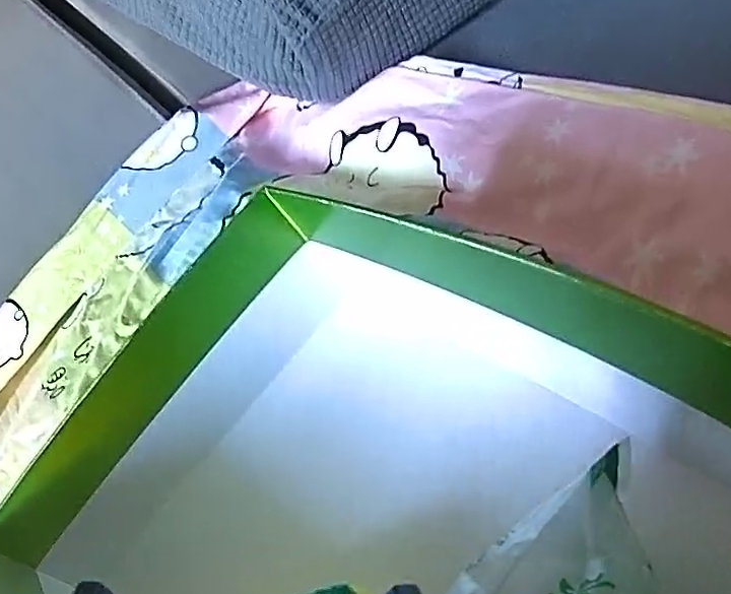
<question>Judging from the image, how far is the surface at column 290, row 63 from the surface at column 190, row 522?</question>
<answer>The real-world distance between the surface at column 290, row 63 and the surface at column 190, row 522 is approximately 12.2 inches.</answer>
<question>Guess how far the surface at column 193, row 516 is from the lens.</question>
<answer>From the viewpoint of this photo, the surface at column 193, row 516 is 9.9 inches away.</answer>
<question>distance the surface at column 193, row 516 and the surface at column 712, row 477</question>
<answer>The distance from the surface at column 193, row 516 to the surface at column 712, row 477 is 8.2 inches.</answer>
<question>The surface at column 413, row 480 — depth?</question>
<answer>Looking through the camera, the surface at column 413, row 480 is about 8.5 inches away.</answer>
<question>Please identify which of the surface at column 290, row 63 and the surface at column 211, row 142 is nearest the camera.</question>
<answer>In the depth comparison of the surface at column 290, row 63 and the surface at column 211, row 142, the closer one is the surface at column 290, row 63.</answer>
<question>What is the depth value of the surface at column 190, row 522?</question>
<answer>Looking through the camera, the surface at column 190, row 522 is about 9.9 inches away.</answer>
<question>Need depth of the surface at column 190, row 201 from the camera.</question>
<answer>The depth of the surface at column 190, row 201 is 19.7 inches.</answer>
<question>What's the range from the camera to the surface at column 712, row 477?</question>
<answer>In this image, the depth of the surface at column 712, row 477 is roughly 6.4 inches.</answer>
